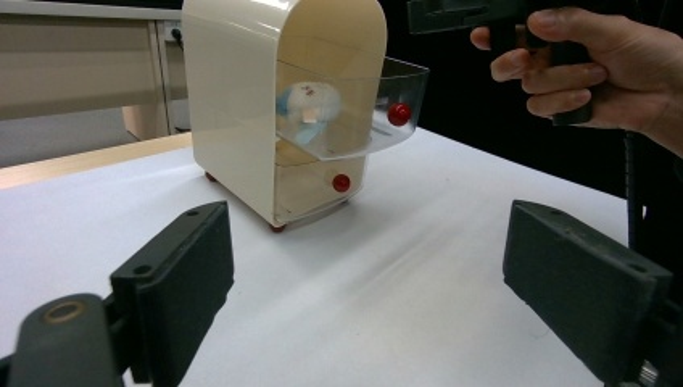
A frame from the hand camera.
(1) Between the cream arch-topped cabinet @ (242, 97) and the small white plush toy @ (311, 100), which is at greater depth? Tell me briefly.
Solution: I'd go with the cream arch-topped cabinet.
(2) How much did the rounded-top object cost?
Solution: Can't tell from the photo
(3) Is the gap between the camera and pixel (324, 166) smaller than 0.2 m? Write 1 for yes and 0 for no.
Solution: 0
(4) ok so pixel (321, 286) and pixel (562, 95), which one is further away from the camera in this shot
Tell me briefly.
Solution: That would be pixel (321, 286).
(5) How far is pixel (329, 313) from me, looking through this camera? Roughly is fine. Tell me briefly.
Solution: The camera is 0.27 m from pixel (329, 313).
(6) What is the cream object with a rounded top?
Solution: A small cabinet with clear drawers
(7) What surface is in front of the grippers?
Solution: A white tabletop
